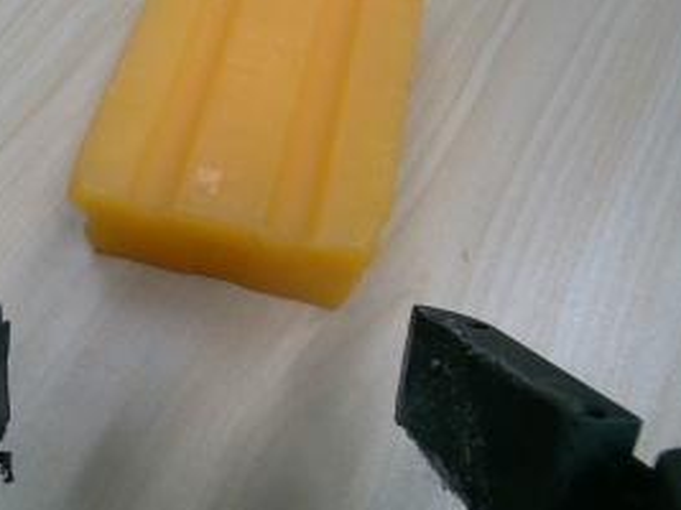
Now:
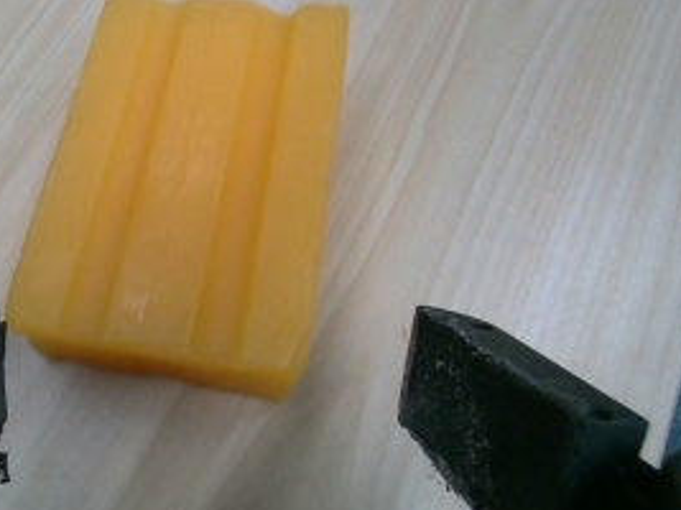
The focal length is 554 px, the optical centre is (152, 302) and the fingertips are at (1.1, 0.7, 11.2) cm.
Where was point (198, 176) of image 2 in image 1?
[276, 68]
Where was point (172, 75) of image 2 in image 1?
out of view
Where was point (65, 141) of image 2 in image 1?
[139, 27]
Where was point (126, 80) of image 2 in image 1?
out of view
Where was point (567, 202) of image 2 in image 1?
[632, 145]
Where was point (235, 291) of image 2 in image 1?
[312, 175]
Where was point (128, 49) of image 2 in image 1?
out of view
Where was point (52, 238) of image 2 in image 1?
[123, 112]
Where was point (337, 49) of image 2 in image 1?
out of view
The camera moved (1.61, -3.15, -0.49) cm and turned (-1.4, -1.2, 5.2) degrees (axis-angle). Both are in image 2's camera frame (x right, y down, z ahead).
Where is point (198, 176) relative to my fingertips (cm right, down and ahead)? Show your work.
Match in image 1: (276, 68)
Lens distortion: small
With the camera's turn undone = (276, 68) rotated by (1.4, 1.2, -5.2) degrees = (267, 40)
Shift in y = 40 - 176 = -136 px
Pixels from centre = 40 - 302 = -262 px
Depth = (focal length * move down - pixels from centre * move ahead) / shift = (554 * (-3.15) - (-262) * (-0.49)) / (-136) = (-1745.1 - 128.38) / (-136) = -1873.48 / (-136) = 13.8 cm
Right of the camera = (x - centre x) * depth / focal length = (198 - 152) * 13.8 / 554 = 1.1 cm
Down from the camera = (y - centre y) * depth / focal length = (176 - 302) * 13.8 / 554 = -3.1 cm
From the fingertips = (right, down, depth) - fingertips = (1.1, -3.1, 13.8) - (1.1, 0.7, 11.2) = (0.0, -3.8, 2.6) cm
Between the fingers? no
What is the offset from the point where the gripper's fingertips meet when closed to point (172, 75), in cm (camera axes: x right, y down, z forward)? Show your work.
Match in image 1: out of view, so can't triangulate
Depth ~ 14.7 cm
Right of the camera = (x - centre x) * depth / focal length = (172 - 152) * 14.7 / 554 = 0.5 cm
Down from the camera = (y - centre y) * depth / focal length = (75 - 302) * 14.7 / 554 = -6.0 cm
From the fingertips = (right, down, depth) - fingertips = (0.5, -6.0, 14.7) - (1.1, 0.7, 11.2) = (-0.6, -6.7, 3.5) cm
Between the fingers? no
